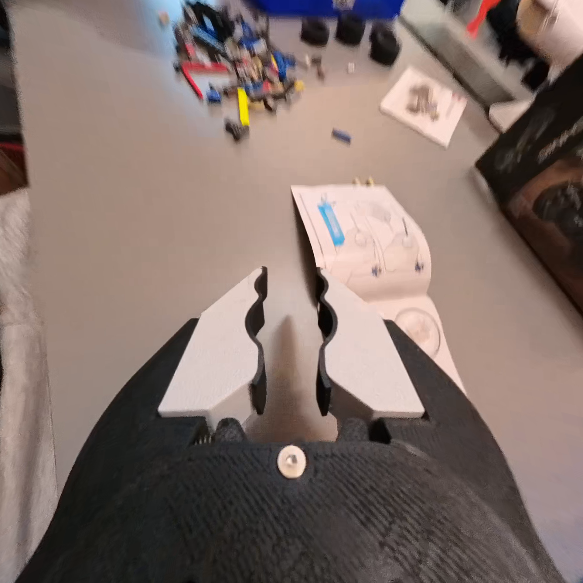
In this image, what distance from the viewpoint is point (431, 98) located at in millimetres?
363

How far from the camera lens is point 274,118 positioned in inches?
10.94

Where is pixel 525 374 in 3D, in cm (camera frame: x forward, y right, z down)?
(21.0, 20.1, 7.1)

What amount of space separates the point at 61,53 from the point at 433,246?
1.395 feet

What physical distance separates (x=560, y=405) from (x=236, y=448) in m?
0.288

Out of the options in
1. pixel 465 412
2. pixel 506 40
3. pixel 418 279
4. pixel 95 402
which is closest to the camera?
pixel 465 412

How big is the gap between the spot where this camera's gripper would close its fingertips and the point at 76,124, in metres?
0.242

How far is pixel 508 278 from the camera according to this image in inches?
9.94

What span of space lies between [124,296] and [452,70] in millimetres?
613

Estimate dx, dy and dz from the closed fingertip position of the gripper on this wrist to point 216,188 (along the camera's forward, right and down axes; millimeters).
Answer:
(70, -68, -79)

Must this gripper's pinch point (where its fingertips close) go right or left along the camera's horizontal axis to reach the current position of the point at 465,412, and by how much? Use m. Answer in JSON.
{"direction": "right", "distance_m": 0.045}

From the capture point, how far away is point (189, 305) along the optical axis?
0.578 feet

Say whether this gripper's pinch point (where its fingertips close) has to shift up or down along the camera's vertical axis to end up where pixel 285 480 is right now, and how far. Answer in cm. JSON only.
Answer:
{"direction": "down", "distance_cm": 5.1}

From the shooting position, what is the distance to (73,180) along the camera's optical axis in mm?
196

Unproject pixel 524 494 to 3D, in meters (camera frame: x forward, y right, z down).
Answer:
(0.170, 0.161, 0.141)

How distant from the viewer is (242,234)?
209mm

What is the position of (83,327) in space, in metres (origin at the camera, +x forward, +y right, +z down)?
(0.157, -0.134, 0.023)

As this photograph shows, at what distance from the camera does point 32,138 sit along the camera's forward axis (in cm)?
20.3

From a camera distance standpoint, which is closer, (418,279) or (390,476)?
(390,476)

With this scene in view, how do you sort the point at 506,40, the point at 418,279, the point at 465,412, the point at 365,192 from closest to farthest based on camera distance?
1. the point at 465,412
2. the point at 418,279
3. the point at 365,192
4. the point at 506,40

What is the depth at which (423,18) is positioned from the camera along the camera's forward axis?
19.38 inches

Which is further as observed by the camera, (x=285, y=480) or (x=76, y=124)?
(x=76, y=124)

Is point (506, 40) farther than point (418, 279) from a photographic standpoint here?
Yes

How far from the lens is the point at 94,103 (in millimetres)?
231

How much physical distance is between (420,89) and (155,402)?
50.4 cm

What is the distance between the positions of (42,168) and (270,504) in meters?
0.280

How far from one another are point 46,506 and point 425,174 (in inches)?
17.34
